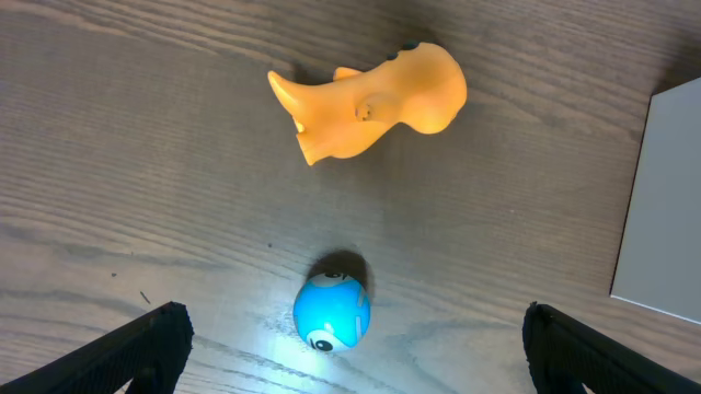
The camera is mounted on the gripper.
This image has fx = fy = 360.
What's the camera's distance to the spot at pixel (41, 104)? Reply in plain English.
I'd say 0.311 meters.
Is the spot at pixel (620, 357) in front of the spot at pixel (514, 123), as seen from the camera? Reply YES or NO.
YES
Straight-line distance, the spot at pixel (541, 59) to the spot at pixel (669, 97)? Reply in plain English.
Around 0.107 meters.
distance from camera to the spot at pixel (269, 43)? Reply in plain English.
Its depth is about 0.317 meters.
